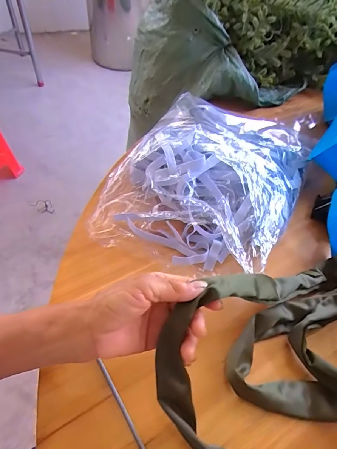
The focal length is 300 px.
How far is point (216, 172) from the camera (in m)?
0.412
